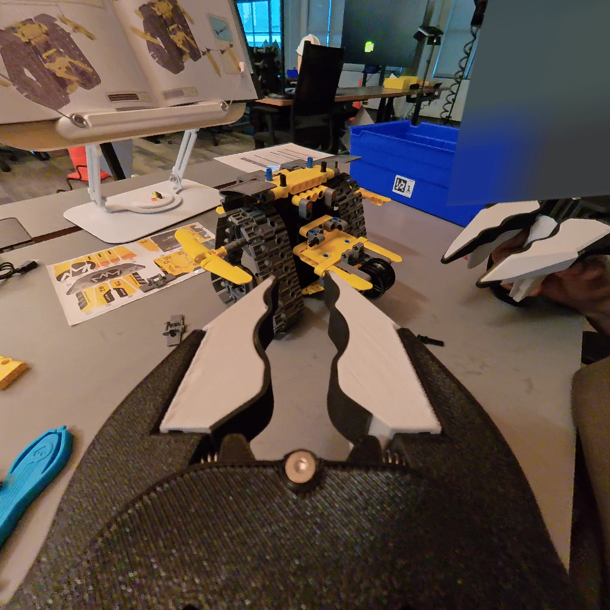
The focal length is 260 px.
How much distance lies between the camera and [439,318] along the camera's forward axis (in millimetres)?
273

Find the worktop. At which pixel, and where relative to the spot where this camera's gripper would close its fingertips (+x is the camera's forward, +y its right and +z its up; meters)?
(99, 356), offset (0.068, -0.178, -0.059)

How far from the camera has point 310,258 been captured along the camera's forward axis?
215 mm

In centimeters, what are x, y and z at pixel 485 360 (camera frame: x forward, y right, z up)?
(23.5, 16.6, -5.1)

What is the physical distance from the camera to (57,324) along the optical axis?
9.65 inches

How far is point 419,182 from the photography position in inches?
17.64

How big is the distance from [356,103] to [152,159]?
260.7 cm

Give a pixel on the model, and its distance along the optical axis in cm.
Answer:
(290, 231), 22.3 cm

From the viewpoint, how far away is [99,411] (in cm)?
18.7

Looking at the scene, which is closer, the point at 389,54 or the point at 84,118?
the point at 84,118

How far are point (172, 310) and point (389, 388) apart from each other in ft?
0.823

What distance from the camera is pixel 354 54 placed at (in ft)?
15.510

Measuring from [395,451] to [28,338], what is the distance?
0.321 metres

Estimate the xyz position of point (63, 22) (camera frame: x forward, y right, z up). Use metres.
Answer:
(0.240, -0.227, 0.265)

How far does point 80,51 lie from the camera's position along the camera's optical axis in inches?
9.86

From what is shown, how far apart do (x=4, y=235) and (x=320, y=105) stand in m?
2.196

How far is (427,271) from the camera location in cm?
33.5

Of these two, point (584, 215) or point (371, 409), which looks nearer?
point (371, 409)
